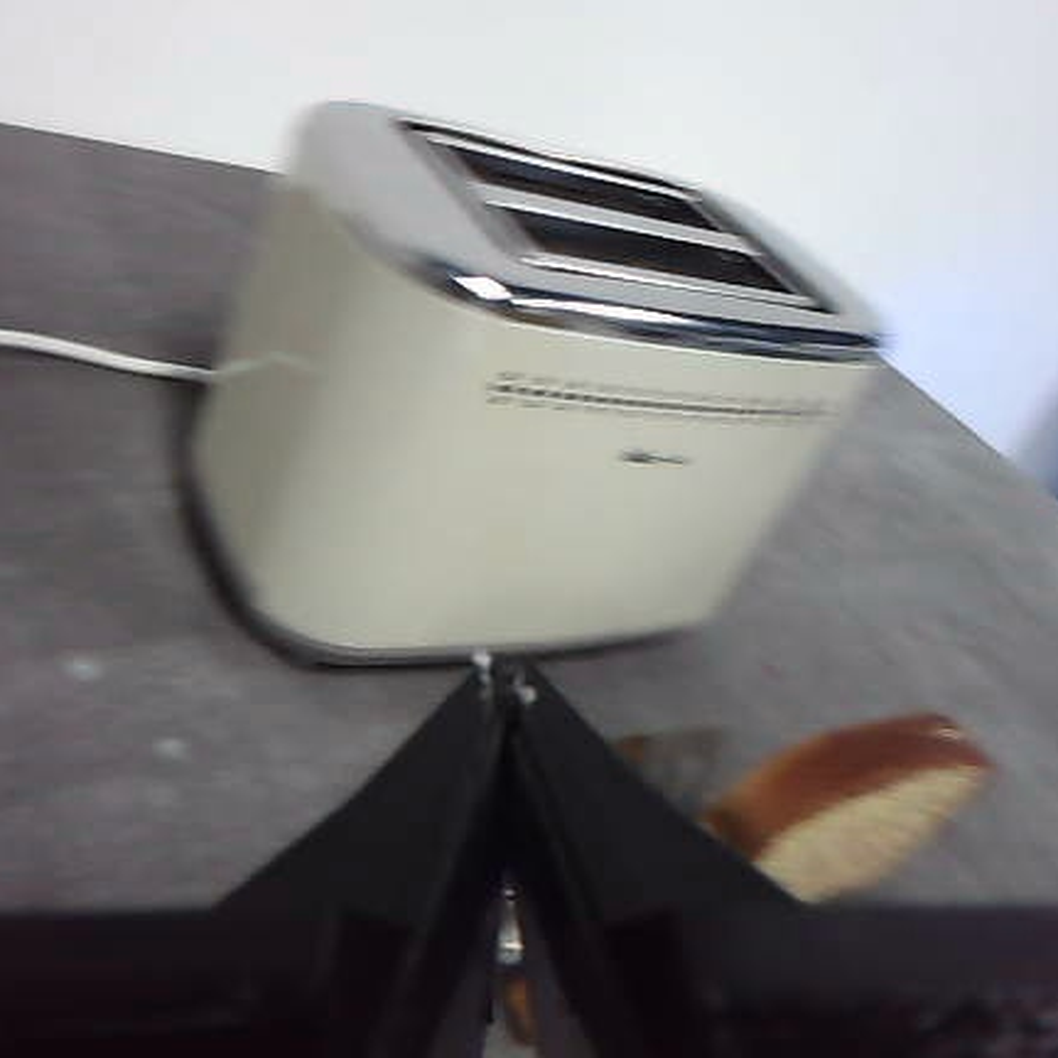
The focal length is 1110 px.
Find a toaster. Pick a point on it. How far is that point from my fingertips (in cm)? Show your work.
Where the fingertips would meet: pixel (503, 695), depth ≈ 13.3 cm
Toaster: pixel (526, 389), depth ≈ 36.5 cm
Ahead = object depth - fingertip depth = 36.5 - 13.3 = 23.2 cm
Right of the fingertips ≈ 0.7 cm
Down from the fingertips ≈ -5.4 cm
Total distance = √(ahead² + right² + down²) = √(23.2² + 0.7² + (-5.4)²) = 23.8 cm
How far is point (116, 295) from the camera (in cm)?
60.7
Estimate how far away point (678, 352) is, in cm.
38.6
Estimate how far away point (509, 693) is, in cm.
12.0
